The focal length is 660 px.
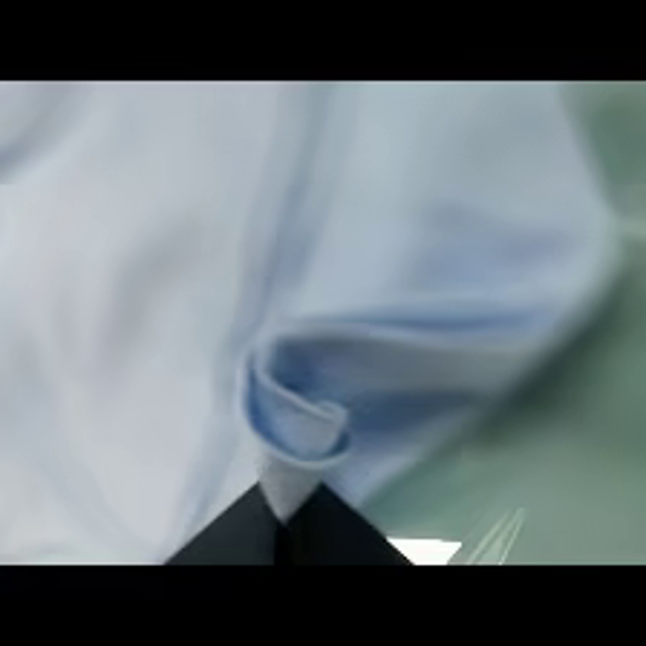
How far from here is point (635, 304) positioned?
0.13 m

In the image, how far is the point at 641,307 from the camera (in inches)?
5.27

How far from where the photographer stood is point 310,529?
0.501 feet

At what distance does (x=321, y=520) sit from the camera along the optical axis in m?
0.15

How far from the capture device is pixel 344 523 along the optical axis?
0.497ft

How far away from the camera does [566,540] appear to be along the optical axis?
16.6 cm

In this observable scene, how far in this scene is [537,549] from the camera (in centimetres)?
17.2

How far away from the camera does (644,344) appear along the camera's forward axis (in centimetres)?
13.6

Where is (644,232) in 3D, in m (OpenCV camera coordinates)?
(0.070, -0.024, 0.128)

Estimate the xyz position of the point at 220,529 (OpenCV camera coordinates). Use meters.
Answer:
(-0.013, 0.038, 0.147)

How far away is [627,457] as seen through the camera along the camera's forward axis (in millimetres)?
148
